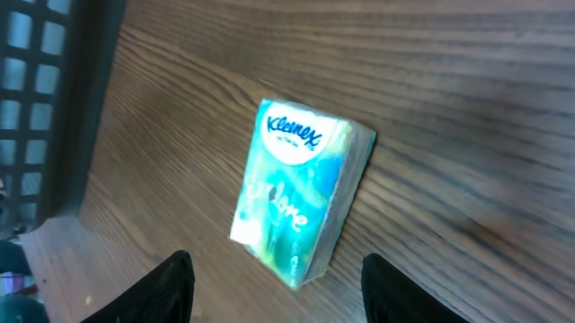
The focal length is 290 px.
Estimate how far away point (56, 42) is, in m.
0.251
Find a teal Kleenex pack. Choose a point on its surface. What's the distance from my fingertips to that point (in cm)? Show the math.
Where the fingertips would meet: at (284, 267), depth ≈ 9.5 cm
Teal Kleenex pack: at (310, 148), depth ≈ 12.1 cm
Ahead = object depth - fingertip depth = 12.1 - 9.5 = 2.6 cm
Right of the fingertips ≈ 1.1 cm
Down from the fingertips ≈ -4.0 cm
Straight-line distance = sqrt(ahead^2 + right^2 + down^2) = sqrt(2.6^2 + 1.1^2 + (-4.0)^2) = 4.9 cm
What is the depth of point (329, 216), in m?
0.121
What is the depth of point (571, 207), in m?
0.095
